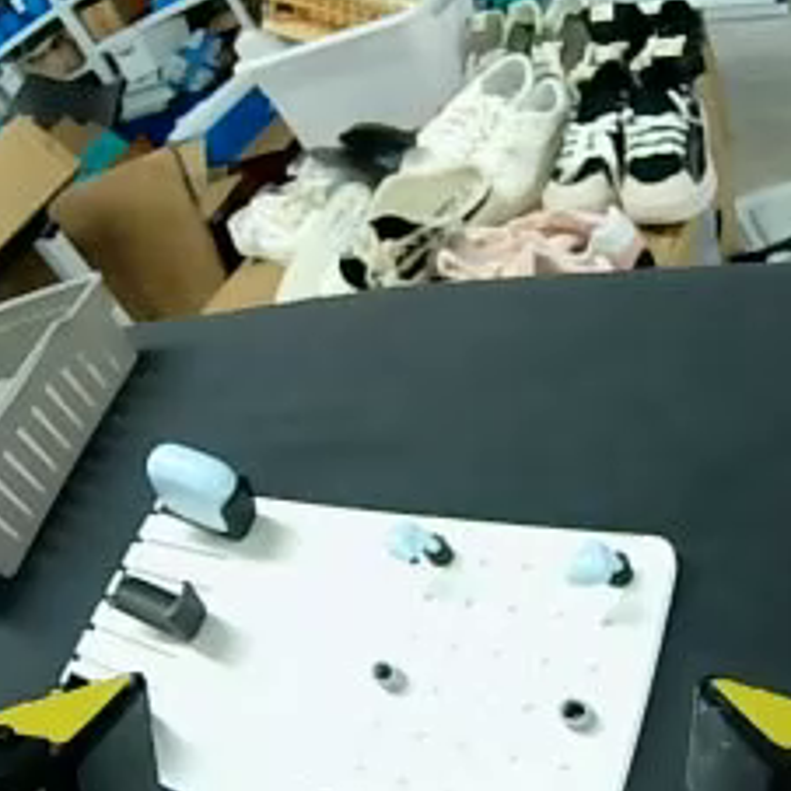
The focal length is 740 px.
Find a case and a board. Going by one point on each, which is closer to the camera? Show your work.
Case: pixel (194, 488), depth ≈ 34.3 cm
Board: pixel (411, 733), depth ≈ 26.9 cm
Comparison: 26.9 < 34.3
Closer: board
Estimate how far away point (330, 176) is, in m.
1.09
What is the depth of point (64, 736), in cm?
7.7
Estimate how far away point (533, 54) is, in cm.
111.4
